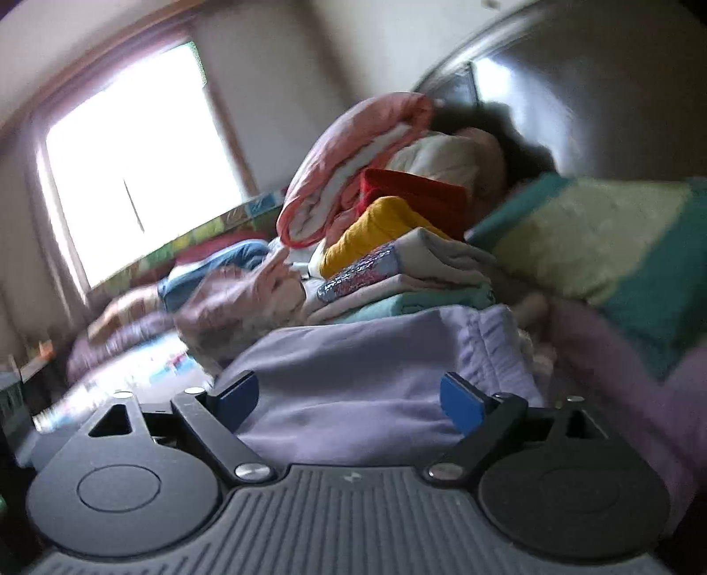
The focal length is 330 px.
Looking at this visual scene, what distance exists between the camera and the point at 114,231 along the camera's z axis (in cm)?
162.1

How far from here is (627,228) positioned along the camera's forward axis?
0.260 m

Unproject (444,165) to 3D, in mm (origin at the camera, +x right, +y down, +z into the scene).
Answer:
(196, -275, 623)

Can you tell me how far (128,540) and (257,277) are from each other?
463 millimetres

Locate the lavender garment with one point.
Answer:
(353, 376)

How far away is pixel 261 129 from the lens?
164.2 cm

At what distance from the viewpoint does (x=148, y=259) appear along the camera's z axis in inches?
63.23

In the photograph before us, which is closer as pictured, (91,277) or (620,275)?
(620,275)

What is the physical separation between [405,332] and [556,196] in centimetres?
37.7

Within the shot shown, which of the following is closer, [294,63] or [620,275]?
[620,275]

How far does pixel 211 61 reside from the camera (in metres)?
1.460

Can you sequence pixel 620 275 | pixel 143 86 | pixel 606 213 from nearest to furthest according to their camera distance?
pixel 620 275
pixel 606 213
pixel 143 86

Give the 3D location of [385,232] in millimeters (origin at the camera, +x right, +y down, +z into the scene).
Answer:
(41, -77, 378)

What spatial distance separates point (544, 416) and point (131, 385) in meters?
1.018

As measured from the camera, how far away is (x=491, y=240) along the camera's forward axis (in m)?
0.457

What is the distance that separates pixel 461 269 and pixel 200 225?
64.96 inches

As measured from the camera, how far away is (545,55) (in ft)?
1.345

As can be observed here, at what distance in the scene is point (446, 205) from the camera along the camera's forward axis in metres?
0.470
